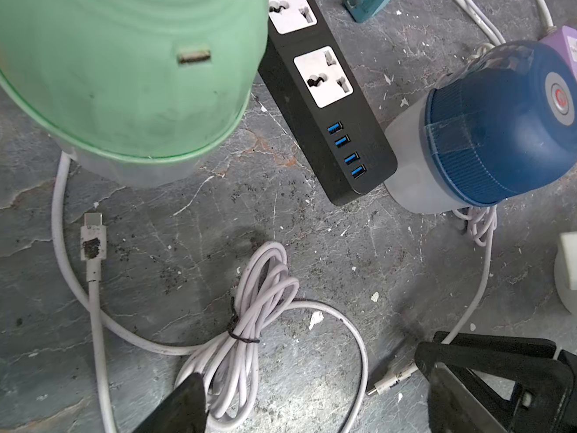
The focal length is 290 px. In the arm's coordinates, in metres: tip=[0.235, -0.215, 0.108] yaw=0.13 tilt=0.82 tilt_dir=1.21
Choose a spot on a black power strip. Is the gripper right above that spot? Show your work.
Black power strip: pixel (305, 71)
Going straight down, the gripper lands at: (257, 356)
Gap right in the image ≈ 0.021 m
Gap up in the image ≈ 0.162 m
Image right, in the arm's axes = (cos(yaw), sin(yaw)) = (cos(0.13), sin(0.13)) = (0.992, 0.130)
Image up, in the arm's axes = (-sin(yaw), cos(yaw)) = (-0.130, 0.992)
Move = gap right × image right + gap up × image up = 0.021 × (0.992, 0.130) + 0.162 × (-0.130, 0.992) = (0.000, 0.163) m
New position = tip + move = (0.235, -0.215) + (0.000, 0.163) = (0.235, -0.052) m
Distance to move = √(0.000² + 0.163²) = 0.163 m
Lined up (within 0.02 m)? 0.163 ≥ 0.02, so no
